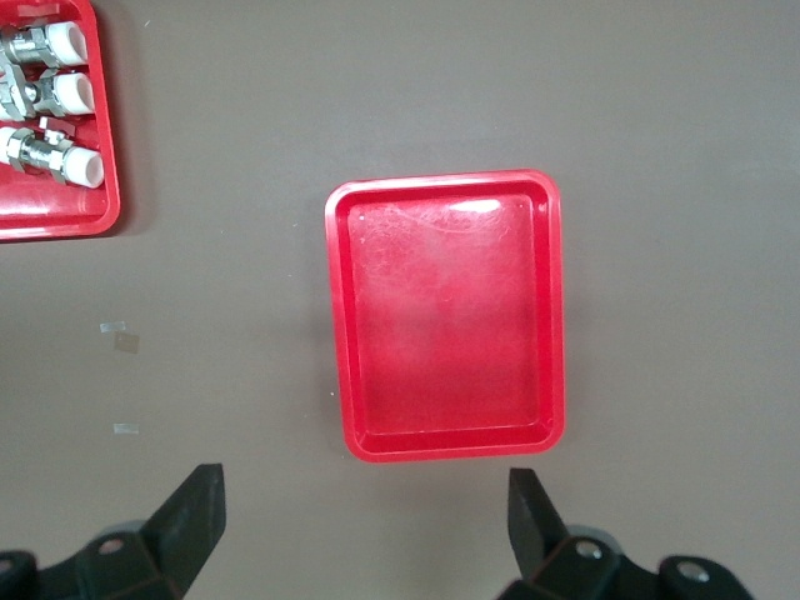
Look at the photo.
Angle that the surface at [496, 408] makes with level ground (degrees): 1
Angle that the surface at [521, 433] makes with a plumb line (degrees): 30
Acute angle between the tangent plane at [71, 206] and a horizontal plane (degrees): 2
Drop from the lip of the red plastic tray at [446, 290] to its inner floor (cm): 3.0
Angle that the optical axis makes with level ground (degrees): 82
